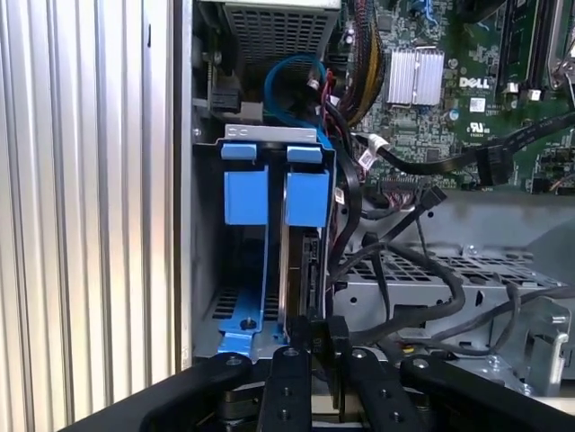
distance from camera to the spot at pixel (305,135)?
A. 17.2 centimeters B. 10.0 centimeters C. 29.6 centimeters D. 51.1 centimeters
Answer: A
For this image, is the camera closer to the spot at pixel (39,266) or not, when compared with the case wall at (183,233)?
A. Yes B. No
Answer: B
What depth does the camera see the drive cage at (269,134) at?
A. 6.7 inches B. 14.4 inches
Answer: A
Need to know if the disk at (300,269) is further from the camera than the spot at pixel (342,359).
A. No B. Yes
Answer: B
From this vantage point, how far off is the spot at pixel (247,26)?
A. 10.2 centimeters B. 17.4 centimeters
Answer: B
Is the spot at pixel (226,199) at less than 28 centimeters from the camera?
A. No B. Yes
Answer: B
